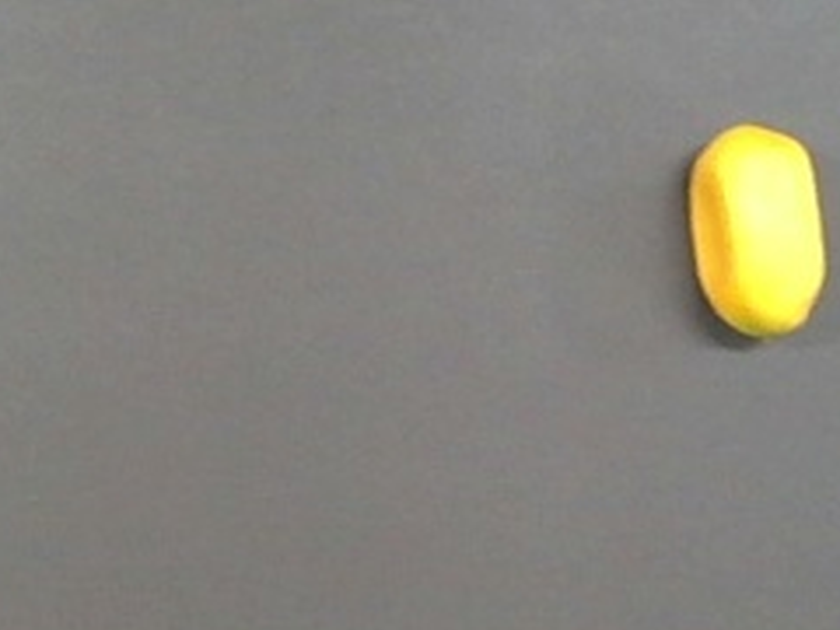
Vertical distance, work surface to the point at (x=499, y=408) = 0 millimetres
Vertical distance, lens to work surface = 562 millimetres
